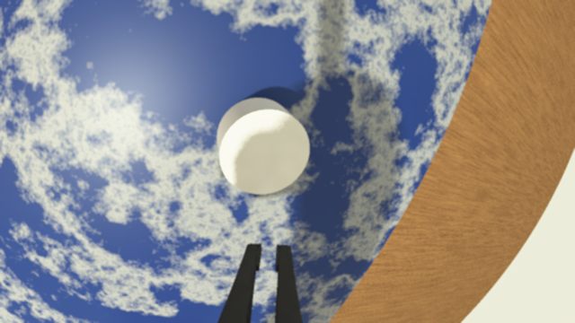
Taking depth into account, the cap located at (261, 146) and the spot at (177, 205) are 3.3 inches apart.
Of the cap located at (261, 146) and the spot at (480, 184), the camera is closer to the cap located at (261, 146).
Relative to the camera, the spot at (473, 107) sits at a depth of 47.5 inches.
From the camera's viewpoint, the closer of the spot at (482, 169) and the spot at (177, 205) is the spot at (177, 205).
